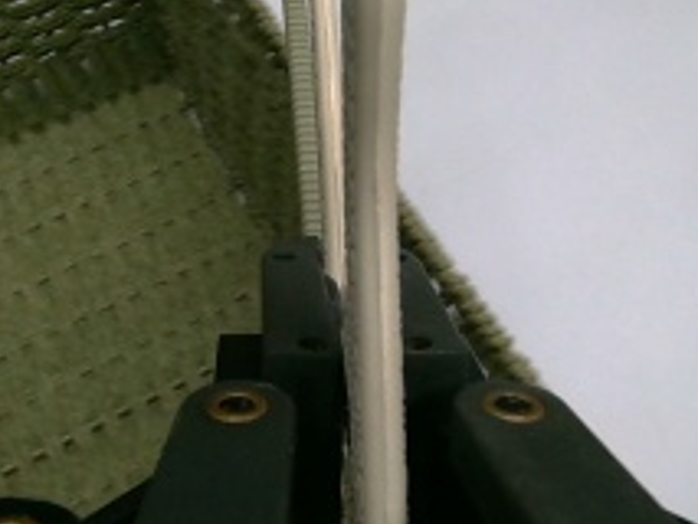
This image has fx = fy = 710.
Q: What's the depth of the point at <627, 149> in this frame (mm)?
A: 382 mm.
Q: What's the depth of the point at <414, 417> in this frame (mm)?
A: 85 mm.
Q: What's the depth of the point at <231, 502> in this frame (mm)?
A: 61 mm.
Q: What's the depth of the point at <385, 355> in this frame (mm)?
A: 72 mm.
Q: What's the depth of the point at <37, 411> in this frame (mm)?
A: 279 mm.
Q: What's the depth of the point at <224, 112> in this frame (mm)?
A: 311 mm.
